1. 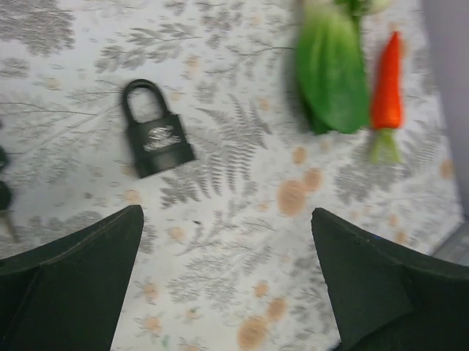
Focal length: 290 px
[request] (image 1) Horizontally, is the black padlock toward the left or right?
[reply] Left
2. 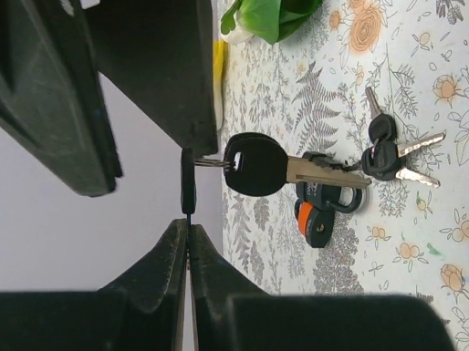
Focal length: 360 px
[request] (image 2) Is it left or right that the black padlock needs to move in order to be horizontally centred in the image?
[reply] Left
